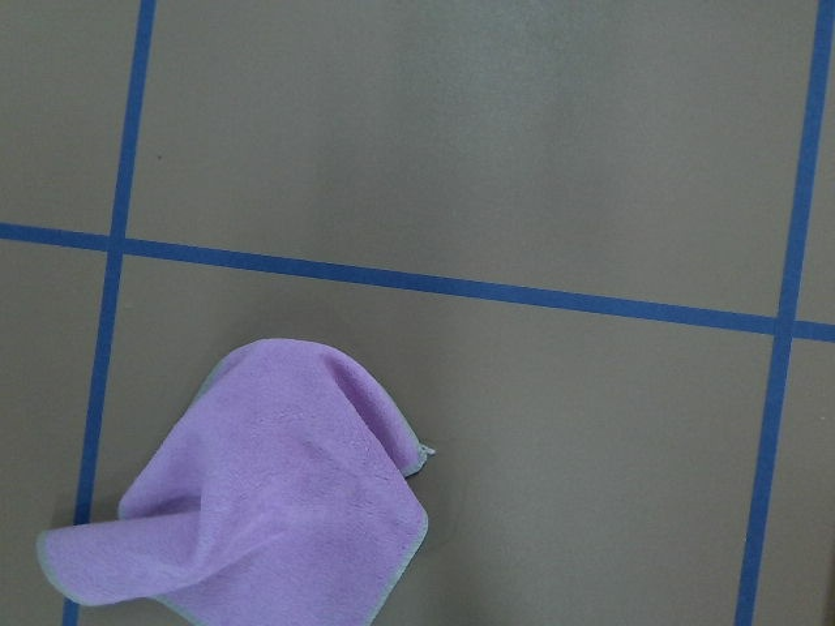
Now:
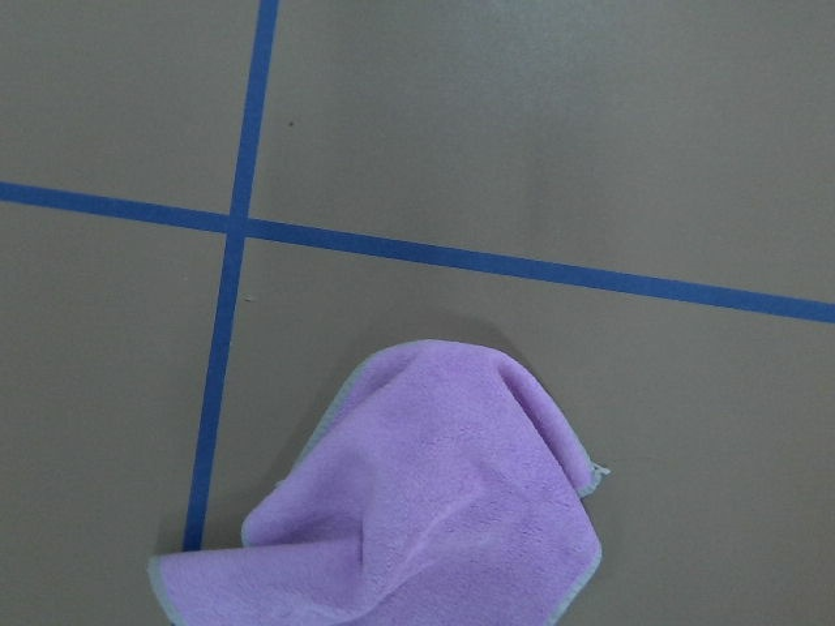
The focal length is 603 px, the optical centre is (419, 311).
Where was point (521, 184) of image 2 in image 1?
[353, 202]
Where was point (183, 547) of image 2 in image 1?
[73, 523]
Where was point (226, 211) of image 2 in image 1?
[106, 233]
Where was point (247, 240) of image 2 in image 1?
[124, 257]
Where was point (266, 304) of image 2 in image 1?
[141, 311]
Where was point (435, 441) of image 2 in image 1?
[258, 421]
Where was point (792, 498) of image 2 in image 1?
[600, 474]
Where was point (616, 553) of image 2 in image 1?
[446, 525]
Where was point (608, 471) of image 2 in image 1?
[433, 451]
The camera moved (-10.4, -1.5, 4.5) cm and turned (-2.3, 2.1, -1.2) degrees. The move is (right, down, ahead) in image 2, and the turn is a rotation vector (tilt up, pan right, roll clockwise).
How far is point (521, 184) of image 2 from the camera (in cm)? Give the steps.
In image 1: (353, 202)
Lens distortion: small
With the camera's turn undone = (353, 202) rotated by (2.3, -2.1, 1.2) degrees = (332, 175)
Shift in x = 332 - 521 = -189 px
Pixels from centre = 332 - 419 = -87 px
Depth = (focal length × move right - pixels from centre × move ahead) / shift = (603 × (-10.4) - (-87) × 4.5) / (-189) = (-6271.2 - (-391.5)) / (-189) = -5879.7 / (-189) = 31.1 cm
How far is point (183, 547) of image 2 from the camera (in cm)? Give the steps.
In image 1: (73, 523)
Lens distortion: small
With the camera's turn undone = (73, 523) rotated by (2.3, -2.1, 1.2) degrees = (44, 493)
Shift in x = 44 - 183 = -139 px
Pixels from centre = 44 - 419 = -375 px
Depth = (focal length × move right - pixels from centre × move ahead) / shift = (603 × (-10.4) - (-375) × 4.5) / (-139) = (-6271.2 - (-1687.5)) / (-139) = -4583.7 / (-139) = 33.0 cm
